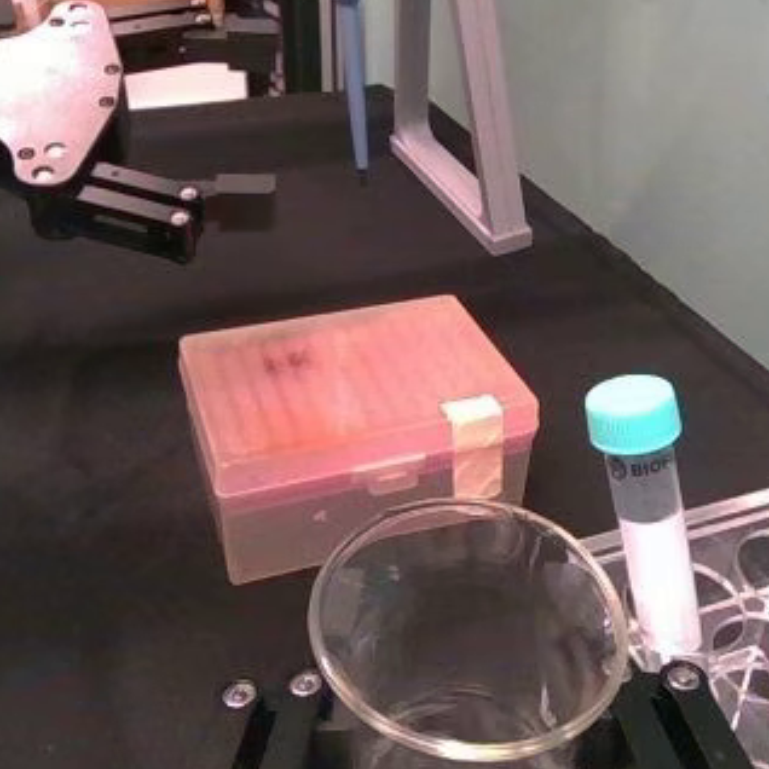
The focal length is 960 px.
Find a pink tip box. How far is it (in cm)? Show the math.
Pixel: (334, 419)
Edge pixels: (202, 462), (527, 384)
Size in the image = sqrt((527 - 202)^2 + (462 - 384)^2) = 334 px
Actual size ≈ 12.0 cm
Depth = focal length * actual size / size in the image = 960 * 12.0 / 334 = 34.5 cm
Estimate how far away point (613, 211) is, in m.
1.043
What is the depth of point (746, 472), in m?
0.390
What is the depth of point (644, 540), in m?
0.231
